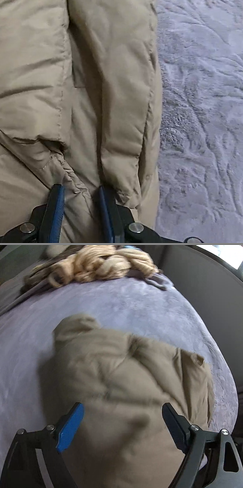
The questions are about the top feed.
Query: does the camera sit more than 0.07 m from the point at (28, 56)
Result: yes
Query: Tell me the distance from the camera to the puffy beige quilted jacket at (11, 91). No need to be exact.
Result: approx. 0.10 m
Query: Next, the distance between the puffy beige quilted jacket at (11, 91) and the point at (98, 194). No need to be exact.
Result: approx. 0.08 m
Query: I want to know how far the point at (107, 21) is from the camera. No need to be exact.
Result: approx. 0.11 m
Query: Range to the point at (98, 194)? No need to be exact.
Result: approx. 0.11 m
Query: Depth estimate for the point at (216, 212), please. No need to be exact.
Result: approx. 0.12 m
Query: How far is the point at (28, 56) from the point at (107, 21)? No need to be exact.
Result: approx. 0.05 m
